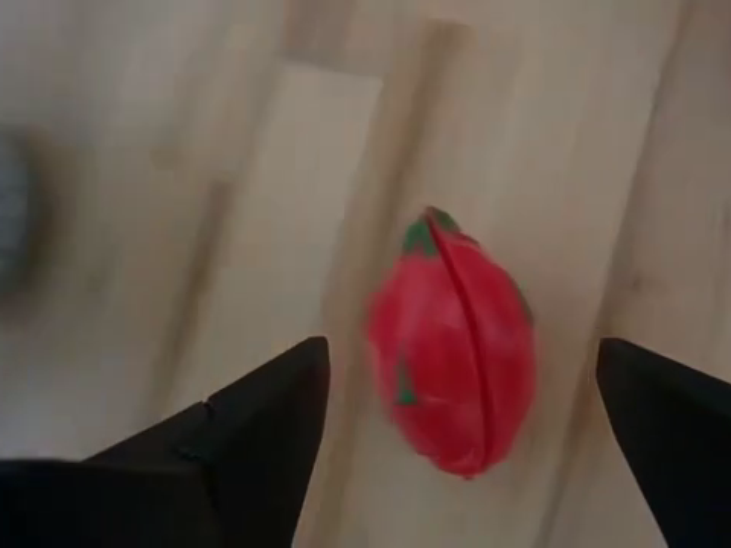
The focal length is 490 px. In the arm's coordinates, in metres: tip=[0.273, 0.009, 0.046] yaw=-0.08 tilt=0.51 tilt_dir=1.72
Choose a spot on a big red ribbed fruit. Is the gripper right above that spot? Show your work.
Big red ribbed fruit: at (453, 364)
Spot straight below the gripper: (469, 362)
Error right in the image ~ -0.004 m
Error up in the image ~ 0.000 m
Image right, in the arm's axes = (cos(yaw), sin(yaw)) = (cos(-0.08), sin(-0.08)) = (0.997, -0.080)
Image up, in the arm's axes = (-sin(yaw), cos(yaw)) = (0.080, 0.997)
Move = error right * image right + error up * image up = -0.004 * (0.997, -0.080) + 0.000 * (0.080, 0.997) = (-0.004, 0.000) m
Target = tip + move = (0.273, 0.009) + (-0.004, 0.000) = (0.269, 0.009) m
Distance to move = sqrt((-0.004)**2 + 0.000**2) = 0.004 m
Lined up (within 0.02 m)? 0.004 < 0.02, so yes
